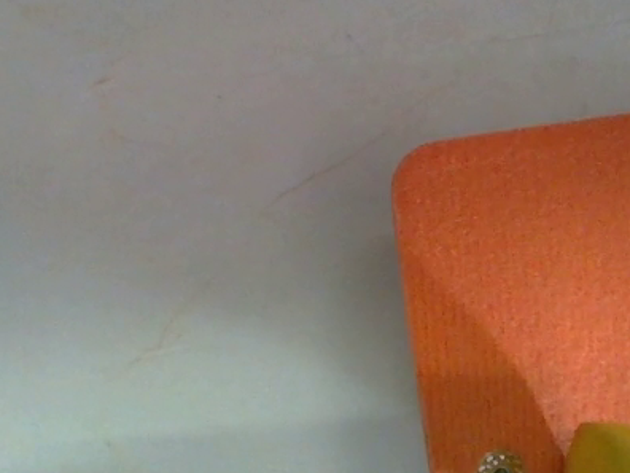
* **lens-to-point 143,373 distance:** 133 mm
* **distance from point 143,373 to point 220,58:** 69 mm
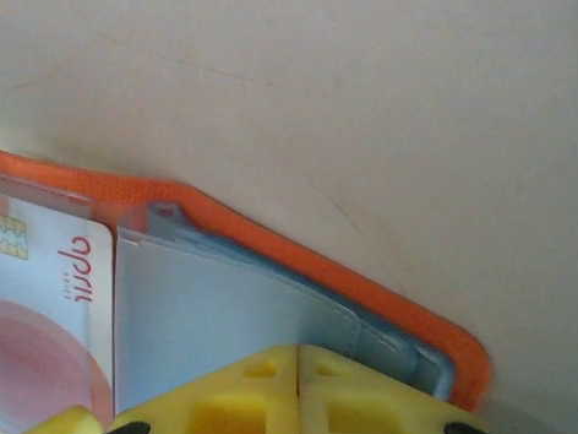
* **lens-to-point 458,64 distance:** 67 mm
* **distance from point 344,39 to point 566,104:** 33 mm
